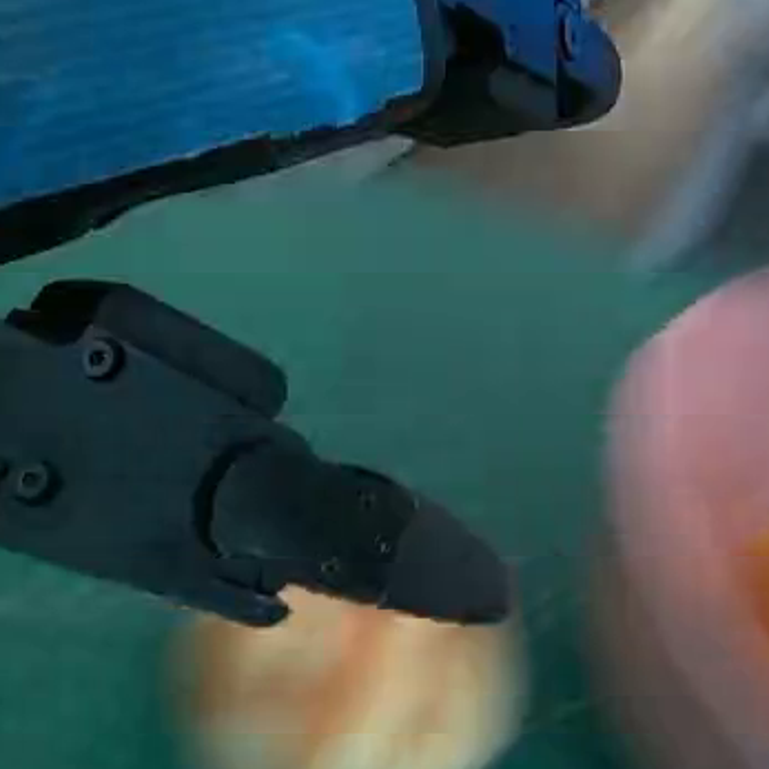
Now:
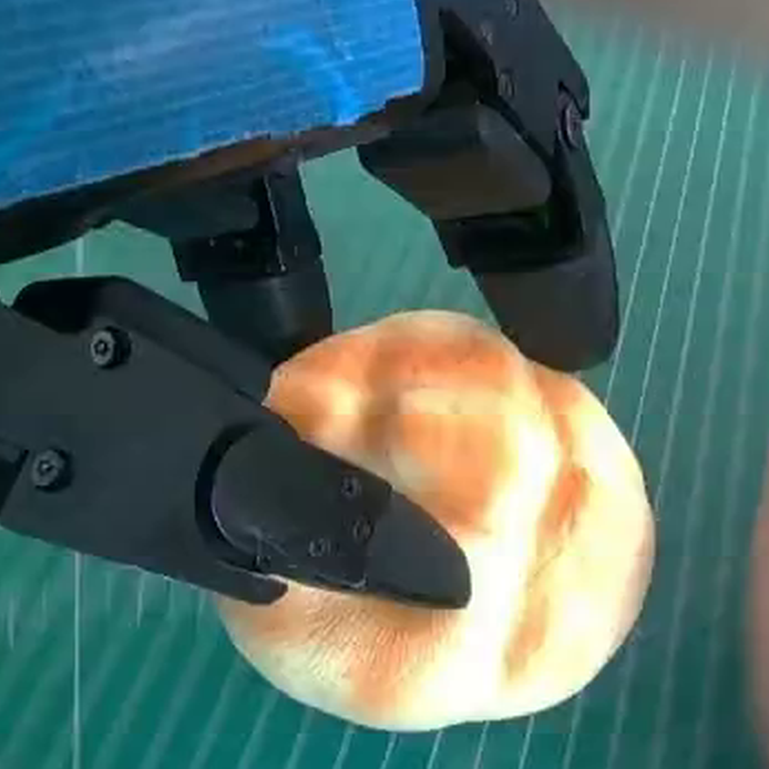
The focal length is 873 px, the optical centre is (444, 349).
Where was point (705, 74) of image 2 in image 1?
[506, 226]
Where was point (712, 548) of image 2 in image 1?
[528, 569]
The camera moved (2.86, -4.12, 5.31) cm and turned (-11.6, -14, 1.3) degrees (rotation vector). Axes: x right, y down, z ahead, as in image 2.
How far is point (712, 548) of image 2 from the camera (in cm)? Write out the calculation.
In image 1: (528, 569)
Lens distortion: small
With the camera's turn undone = (528, 569) rotated by (11.6, 14, -1.3) degrees = (751, 389)
Disparity in y = 389 − 548 = -159 px
Pixels from centre = 389 − 349 = 40 px
Depth = (focal length × move down − pixels from centre × move ahead) / disparity = (873 × (-4.12) − 40 × 5.31) / (-159) = (-3596.76 − 212.4) / (-159) = -3809.16 / (-159) = 24.0 cm
